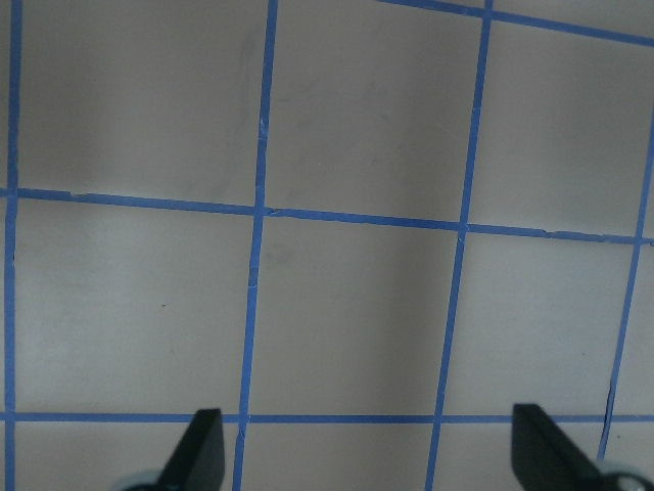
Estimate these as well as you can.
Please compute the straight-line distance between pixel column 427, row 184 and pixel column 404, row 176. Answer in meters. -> About 0.029 meters.
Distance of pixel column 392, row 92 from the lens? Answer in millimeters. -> It's about 512 millimeters away.
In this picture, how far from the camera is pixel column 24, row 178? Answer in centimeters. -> Close to 46.2 centimeters.
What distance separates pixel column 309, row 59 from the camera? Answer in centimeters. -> 49.4 centimeters, roughly.
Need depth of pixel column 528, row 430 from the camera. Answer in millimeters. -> Its depth is about 133 millimeters.
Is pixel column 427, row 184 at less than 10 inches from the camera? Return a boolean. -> False
